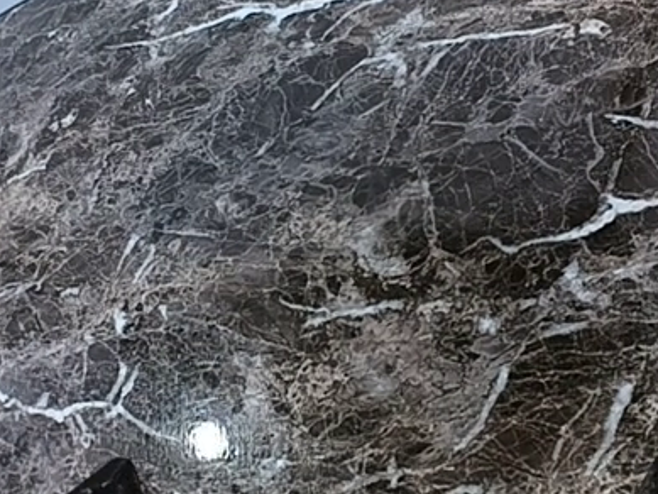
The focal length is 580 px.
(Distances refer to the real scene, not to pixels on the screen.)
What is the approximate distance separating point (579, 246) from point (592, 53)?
106 millimetres

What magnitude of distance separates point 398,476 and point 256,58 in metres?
0.248

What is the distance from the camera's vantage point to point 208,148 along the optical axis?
1.077 ft

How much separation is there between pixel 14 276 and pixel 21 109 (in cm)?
14.4

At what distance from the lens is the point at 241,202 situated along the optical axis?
0.308 m

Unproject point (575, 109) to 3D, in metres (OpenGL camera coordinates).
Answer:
(0.121, 0.067, -0.260)

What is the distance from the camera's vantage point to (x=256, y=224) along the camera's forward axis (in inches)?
11.83

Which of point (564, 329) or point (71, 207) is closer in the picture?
point (564, 329)

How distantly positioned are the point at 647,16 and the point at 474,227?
15.4cm

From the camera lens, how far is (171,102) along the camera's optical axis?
1.153 feet

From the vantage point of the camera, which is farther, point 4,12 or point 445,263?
point 4,12

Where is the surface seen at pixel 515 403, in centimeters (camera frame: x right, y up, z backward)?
(7.7, -6.7, -23.0)

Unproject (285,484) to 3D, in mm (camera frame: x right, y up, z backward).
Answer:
(-22, -109, -253)

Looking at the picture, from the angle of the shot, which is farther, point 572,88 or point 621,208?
point 572,88

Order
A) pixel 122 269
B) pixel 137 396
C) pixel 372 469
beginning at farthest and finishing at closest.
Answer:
1. pixel 122 269
2. pixel 137 396
3. pixel 372 469

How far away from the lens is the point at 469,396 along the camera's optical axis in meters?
0.238

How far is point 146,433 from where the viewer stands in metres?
0.285

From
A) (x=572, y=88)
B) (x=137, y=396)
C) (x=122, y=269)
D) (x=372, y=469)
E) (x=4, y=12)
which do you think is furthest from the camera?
(x=4, y=12)

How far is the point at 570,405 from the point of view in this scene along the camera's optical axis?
0.222 m

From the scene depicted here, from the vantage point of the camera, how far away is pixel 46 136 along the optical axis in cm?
38.8

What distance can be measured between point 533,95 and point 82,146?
289mm

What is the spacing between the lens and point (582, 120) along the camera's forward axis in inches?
10.12

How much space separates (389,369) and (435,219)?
0.239 feet
